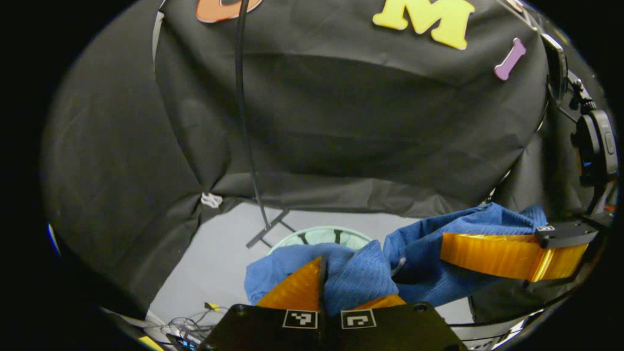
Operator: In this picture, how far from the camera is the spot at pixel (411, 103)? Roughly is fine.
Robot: 54 cm
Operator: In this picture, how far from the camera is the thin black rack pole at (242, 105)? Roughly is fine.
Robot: 45 cm
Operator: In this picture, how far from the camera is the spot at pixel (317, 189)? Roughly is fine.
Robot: 94 cm
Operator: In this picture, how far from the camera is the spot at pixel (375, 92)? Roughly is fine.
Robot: 54 cm
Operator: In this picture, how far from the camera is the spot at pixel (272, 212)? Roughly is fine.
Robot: 106 cm
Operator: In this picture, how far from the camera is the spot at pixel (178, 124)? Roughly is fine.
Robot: 65 cm
